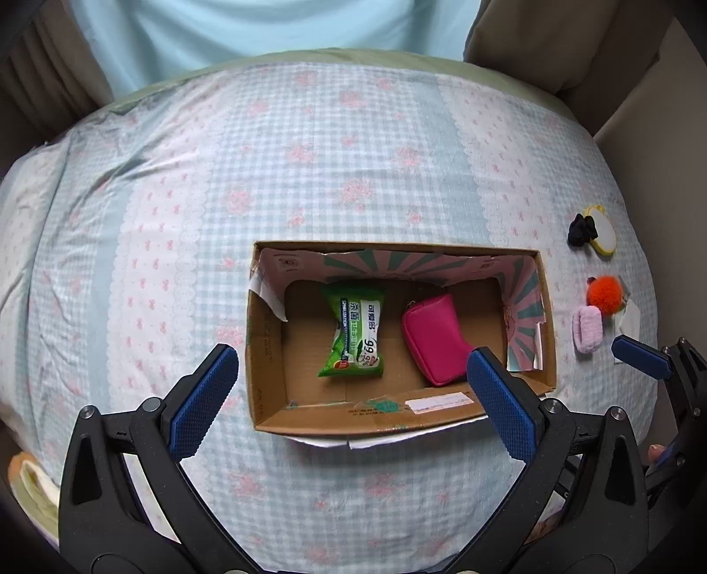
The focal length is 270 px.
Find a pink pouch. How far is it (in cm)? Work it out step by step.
Position in the image: (435, 340)
Edge pixels: (410, 353), (461, 330)
Size in the image = sqrt((461 - 410)**2 + (353 - 330)**2) = 56 px
Physical size ~ 6.3 cm
Distance = focal length * physical size / size in the image = 270 * 6.3 / 56 = 30.4 cm
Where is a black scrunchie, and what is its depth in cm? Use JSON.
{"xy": [583, 230], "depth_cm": 36.4}
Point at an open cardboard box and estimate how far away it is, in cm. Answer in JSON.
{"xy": [264, 353], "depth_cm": 24.5}
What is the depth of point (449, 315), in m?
0.289
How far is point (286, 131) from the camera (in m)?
0.406
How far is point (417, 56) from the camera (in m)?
0.512
